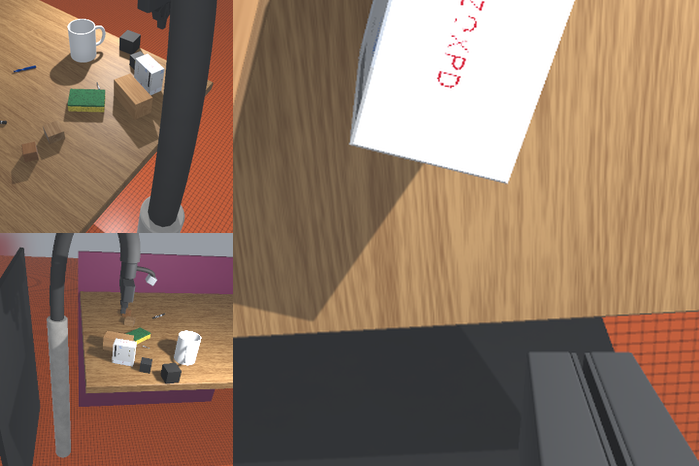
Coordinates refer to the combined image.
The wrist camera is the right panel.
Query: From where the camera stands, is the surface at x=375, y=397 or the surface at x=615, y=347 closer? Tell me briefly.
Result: Going with the surface at x=375, y=397.
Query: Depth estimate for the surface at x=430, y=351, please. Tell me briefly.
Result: Roughly 82.2 cm from the viewpoint.
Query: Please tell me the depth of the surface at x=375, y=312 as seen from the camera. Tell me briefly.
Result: 34.8 cm, roughly.
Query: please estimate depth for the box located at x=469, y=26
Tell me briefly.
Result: The camera is 21.6 cm from the box located at x=469, y=26.
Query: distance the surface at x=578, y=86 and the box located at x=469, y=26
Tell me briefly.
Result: approx 10.2 cm
